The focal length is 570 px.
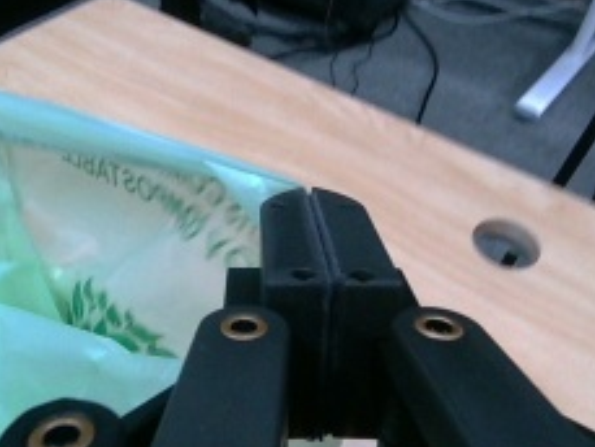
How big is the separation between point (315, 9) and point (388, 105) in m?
0.377

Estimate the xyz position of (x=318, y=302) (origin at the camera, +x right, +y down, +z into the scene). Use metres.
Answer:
(0.003, 0.011, 0.080)

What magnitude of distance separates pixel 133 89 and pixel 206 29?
4.188 feet

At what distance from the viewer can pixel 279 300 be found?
7.9 centimetres

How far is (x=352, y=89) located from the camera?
5.367 feet

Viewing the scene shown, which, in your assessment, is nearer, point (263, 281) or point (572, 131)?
point (263, 281)

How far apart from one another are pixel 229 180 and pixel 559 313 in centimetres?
33.8

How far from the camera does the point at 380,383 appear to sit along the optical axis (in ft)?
0.261

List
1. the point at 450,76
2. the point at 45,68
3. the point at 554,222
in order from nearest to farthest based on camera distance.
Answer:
the point at 554,222 < the point at 45,68 < the point at 450,76

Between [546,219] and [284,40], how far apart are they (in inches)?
56.61

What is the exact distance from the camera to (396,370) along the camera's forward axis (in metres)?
0.071

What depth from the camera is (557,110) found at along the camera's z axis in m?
1.615

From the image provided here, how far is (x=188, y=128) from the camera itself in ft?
1.699

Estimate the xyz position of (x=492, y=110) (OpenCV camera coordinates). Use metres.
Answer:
(0.535, -0.314, 1.602)

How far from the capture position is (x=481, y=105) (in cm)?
161.9

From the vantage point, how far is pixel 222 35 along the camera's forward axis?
172.3 cm

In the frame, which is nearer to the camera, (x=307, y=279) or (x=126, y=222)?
(x=307, y=279)

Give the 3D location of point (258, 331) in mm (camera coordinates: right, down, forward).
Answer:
(-5, 14, 72)

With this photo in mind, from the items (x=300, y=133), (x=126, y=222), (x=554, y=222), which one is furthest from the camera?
(x=300, y=133)

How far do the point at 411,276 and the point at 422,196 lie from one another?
0.086 metres

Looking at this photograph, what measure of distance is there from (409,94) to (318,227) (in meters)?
1.611

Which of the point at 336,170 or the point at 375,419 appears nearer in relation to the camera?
the point at 375,419

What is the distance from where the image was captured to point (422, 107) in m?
1.593
